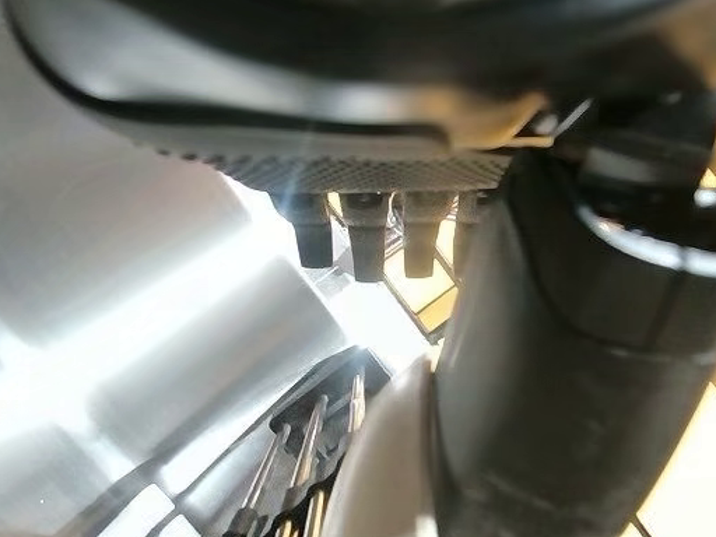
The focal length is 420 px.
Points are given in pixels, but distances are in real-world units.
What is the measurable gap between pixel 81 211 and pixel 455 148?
0.283 m

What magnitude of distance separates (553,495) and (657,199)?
1.57 inches

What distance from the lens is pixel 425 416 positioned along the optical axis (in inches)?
2.63

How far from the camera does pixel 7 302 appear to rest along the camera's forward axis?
0.866 feet

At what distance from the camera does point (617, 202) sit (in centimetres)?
4.8

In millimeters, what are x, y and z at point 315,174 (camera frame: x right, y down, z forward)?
(-7, -16, 78)

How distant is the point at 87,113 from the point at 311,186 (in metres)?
0.034

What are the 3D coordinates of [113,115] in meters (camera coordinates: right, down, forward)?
(-0.033, -0.021, 0.065)

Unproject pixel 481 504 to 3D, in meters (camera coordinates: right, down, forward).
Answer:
(0.017, 0.033, 0.056)

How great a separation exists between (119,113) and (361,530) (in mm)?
66

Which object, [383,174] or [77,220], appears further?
[77,220]

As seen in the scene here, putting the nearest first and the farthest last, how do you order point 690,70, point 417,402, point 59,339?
point 690,70, point 417,402, point 59,339

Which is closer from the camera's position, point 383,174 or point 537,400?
point 537,400

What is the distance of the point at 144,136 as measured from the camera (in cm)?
6.7

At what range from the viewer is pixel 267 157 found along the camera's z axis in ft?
0.234

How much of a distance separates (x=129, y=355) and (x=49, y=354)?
0.040 meters

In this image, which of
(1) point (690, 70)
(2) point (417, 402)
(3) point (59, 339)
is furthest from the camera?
(3) point (59, 339)

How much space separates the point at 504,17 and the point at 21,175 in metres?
0.304

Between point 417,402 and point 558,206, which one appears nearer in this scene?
point 558,206

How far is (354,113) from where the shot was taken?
0.059 metres

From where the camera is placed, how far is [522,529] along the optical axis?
56 mm

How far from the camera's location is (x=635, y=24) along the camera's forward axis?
0.044 meters

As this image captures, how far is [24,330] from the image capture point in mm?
263
